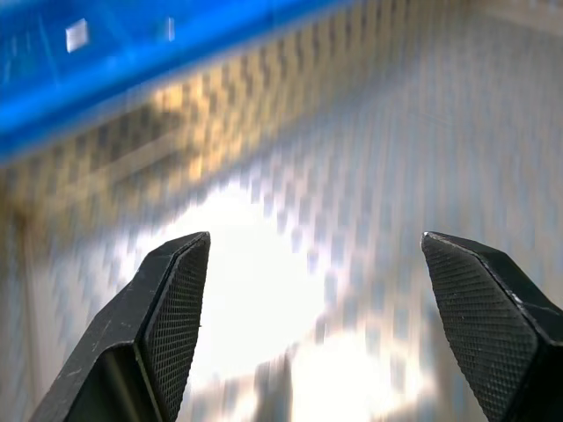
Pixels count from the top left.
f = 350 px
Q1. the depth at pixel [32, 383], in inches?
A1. It's roughly 5.9 inches from the lens.

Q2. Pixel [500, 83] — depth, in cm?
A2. The camera is 21.5 centimeters from pixel [500, 83].

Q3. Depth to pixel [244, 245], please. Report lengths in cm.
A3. It's roughly 18.0 centimeters from the lens.

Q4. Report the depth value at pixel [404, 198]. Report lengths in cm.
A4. The camera is 18.0 centimeters from pixel [404, 198].

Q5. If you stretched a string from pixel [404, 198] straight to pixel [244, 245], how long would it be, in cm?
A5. Somewhere around 8.6 centimeters.

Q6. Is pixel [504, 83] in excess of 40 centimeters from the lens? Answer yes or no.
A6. No

